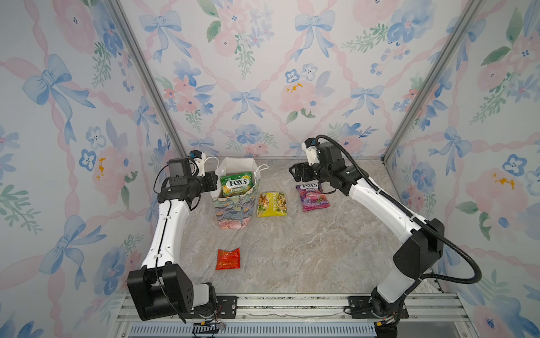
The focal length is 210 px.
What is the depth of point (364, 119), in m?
1.083
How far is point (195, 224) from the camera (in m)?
0.965
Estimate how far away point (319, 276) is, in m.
0.827
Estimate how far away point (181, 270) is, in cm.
42.1
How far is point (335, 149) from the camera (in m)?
0.609
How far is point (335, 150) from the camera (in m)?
0.609
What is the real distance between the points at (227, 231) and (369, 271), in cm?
61.5
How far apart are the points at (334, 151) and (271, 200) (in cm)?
47.1
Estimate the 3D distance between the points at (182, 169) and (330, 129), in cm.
80.1
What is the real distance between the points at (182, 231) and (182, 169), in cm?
18.7
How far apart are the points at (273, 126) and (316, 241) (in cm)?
61.4
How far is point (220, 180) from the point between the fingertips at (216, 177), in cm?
2.4
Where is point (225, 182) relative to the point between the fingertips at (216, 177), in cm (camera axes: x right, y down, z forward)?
2.9, 2.3, 2.4
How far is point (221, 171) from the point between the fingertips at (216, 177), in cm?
5.6
